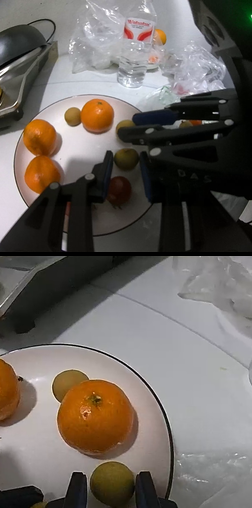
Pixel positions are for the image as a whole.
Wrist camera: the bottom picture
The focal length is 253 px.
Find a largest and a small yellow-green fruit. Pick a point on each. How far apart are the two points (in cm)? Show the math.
Largest: pixel (96, 416), depth ~ 13.1 cm
Small yellow-green fruit: pixel (112, 484), depth ~ 12.2 cm
Gap in the image plane ~ 3.5 cm
Depth gap = 13.1 - 12.2 = 0.9 cm
Distance = sqrt(gap in the image plane**2 + depth gap**2) = sqrt(3.5**2 + 0.9**2) = 3.6 cm
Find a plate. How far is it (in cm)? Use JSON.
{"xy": [157, 407], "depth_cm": 14.4}
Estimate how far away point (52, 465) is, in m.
0.156
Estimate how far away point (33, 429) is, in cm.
17.2
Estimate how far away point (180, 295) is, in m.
0.276
